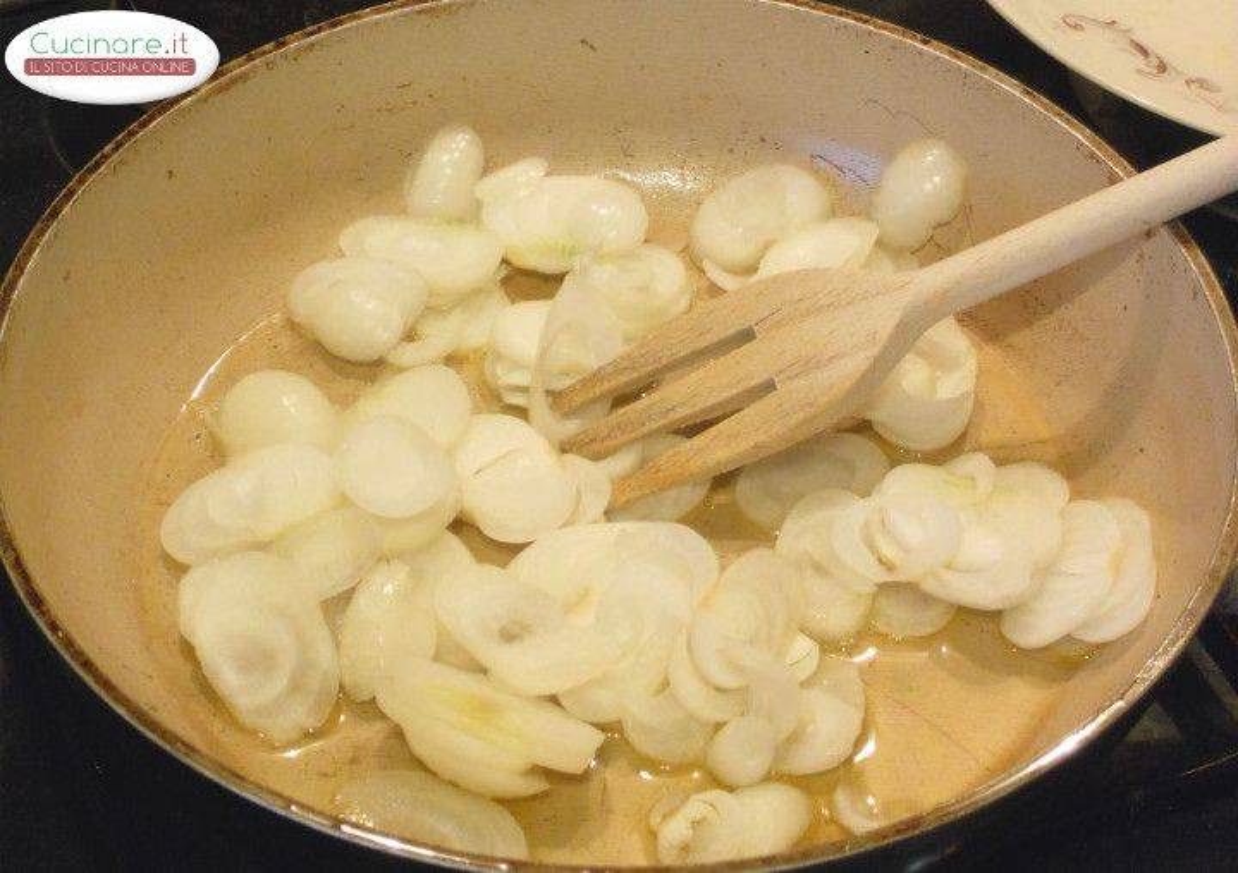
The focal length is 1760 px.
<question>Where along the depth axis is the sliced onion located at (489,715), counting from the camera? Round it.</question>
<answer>About 16 inches from the camera.</answer>
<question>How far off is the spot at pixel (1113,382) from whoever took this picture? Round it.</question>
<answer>It's about 19 inches away.</answer>
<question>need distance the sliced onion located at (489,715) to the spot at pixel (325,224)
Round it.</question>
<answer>roughly 7 inches</answer>
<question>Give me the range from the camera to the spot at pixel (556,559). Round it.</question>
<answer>About 17 inches.</answer>
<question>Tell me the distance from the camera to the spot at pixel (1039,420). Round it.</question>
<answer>The depth is 19 inches.</answer>
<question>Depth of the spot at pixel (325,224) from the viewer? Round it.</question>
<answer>Looks like 21 inches.</answer>
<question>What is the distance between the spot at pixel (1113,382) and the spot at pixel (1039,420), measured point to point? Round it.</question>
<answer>Estimated: 1 inch.</answer>
